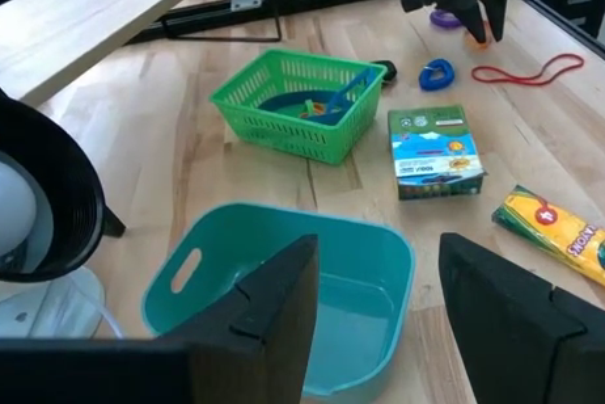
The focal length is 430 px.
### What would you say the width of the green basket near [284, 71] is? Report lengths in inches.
Roughly 6.2 in.

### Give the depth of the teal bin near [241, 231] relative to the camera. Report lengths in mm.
I'd estimate 307 mm.

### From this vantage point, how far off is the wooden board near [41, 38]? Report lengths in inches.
The wooden board near [41, 38] sits about 14.1 in away.

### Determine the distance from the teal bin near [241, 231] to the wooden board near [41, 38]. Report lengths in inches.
That's roughly 9.8 in.

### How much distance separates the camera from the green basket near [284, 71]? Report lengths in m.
Around 0.492 m.

